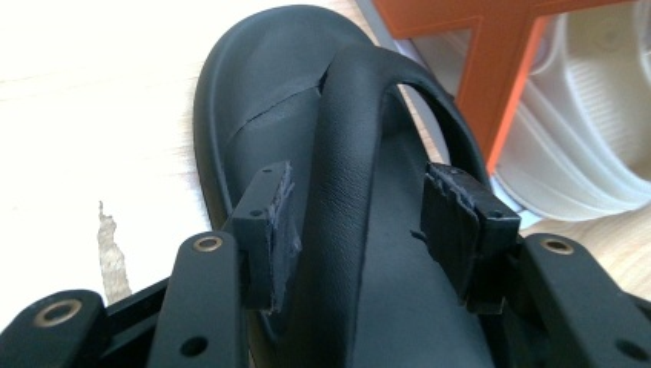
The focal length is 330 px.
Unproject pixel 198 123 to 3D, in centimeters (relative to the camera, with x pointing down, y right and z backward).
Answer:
(-2.8, -5.8, -15.2)

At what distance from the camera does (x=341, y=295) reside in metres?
0.085

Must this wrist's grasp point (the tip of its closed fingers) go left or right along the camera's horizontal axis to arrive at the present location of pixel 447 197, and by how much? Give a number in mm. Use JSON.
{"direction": "right", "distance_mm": 24}

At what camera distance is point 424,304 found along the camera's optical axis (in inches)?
6.55

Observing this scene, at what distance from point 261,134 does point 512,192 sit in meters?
0.146

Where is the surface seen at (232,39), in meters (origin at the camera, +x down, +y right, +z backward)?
(-0.074, -0.048, -0.170)

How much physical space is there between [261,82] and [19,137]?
0.109 metres

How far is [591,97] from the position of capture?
198 millimetres

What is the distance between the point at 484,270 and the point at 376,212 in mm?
99

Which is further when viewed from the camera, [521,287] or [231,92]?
[231,92]

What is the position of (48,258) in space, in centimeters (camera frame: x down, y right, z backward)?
(2.9, -11.0, -13.1)

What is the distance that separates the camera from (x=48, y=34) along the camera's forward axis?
16.1 centimetres

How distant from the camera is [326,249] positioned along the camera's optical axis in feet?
0.288

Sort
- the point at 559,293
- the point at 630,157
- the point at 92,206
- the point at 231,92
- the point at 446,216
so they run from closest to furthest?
the point at 559,293 < the point at 446,216 < the point at 92,206 < the point at 231,92 < the point at 630,157

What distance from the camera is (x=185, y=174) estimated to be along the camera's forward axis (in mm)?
157

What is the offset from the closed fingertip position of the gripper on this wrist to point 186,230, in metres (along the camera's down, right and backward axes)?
(0.019, -0.072, -0.037)

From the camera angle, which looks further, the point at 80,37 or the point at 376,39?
the point at 376,39

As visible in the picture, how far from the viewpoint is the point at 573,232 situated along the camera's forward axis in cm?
21.6

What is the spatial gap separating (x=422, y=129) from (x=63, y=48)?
0.196m

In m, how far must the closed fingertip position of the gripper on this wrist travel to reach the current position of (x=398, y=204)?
0.076

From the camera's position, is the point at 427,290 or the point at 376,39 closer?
the point at 427,290

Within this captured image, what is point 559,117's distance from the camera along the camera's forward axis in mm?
162

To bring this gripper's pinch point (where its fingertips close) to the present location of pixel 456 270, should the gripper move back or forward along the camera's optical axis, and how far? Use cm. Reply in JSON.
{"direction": "back", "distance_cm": 2.6}

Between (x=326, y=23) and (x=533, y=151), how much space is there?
0.443 ft

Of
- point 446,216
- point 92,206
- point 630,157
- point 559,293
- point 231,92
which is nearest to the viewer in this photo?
point 559,293

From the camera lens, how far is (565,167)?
0.542 feet

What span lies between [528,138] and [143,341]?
0.186m
